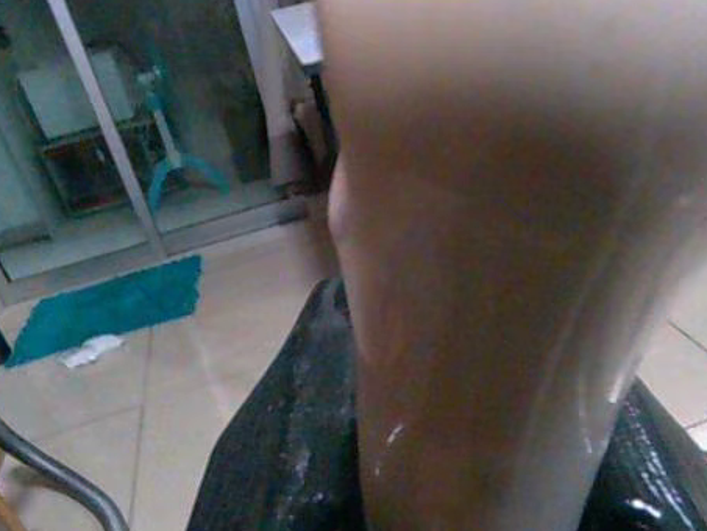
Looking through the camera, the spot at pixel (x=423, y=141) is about 52 mm away.
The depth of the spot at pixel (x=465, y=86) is 48 mm.
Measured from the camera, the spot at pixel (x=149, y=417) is 1184 mm away.
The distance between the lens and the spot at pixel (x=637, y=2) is 47 mm.
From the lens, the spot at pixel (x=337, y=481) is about 55 mm away.
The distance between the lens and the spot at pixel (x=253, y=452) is 62 mm.
